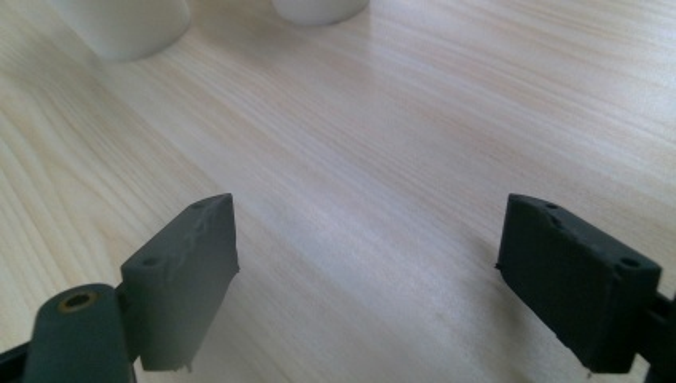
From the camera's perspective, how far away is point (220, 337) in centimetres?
10.6

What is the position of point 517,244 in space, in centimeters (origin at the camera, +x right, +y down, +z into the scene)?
(4.6, 1.4, 8.8)

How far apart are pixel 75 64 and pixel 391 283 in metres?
0.193

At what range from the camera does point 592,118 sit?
14.1cm

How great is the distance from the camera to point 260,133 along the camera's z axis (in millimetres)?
150

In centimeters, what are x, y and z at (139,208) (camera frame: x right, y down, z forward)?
(-7.5, 0.6, 13.0)

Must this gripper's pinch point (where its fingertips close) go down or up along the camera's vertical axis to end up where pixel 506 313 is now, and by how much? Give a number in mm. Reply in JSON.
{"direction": "down", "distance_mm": 26}

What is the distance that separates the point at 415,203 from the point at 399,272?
0.027 metres

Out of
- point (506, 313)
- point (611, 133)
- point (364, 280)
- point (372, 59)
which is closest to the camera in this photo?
point (506, 313)

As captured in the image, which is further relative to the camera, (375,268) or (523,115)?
(523,115)

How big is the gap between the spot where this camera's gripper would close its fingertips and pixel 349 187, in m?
0.023

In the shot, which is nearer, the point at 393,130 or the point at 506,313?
the point at 506,313

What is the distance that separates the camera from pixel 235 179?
137 millimetres

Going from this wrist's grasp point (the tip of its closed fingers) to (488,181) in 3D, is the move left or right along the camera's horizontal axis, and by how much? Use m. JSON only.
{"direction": "right", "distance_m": 0.048}

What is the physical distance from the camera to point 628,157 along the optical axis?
0.428 ft

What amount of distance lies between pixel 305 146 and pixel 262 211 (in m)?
0.034

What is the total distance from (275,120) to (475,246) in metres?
0.097

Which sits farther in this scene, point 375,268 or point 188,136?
point 188,136

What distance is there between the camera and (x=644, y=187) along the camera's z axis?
0.406 feet

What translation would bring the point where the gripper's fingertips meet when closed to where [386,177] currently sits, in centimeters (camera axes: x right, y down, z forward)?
(1.0, -1.2, 2.3)

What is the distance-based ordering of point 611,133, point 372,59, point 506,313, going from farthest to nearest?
point 372,59 > point 611,133 > point 506,313

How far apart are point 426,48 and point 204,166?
0.389 feet

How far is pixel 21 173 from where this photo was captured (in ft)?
0.459

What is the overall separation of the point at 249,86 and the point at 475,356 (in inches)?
5.68

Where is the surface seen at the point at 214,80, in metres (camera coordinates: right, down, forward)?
(-0.060, -0.054, 0.170)

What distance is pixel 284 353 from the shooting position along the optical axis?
0.103m

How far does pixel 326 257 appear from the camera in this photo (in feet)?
0.390
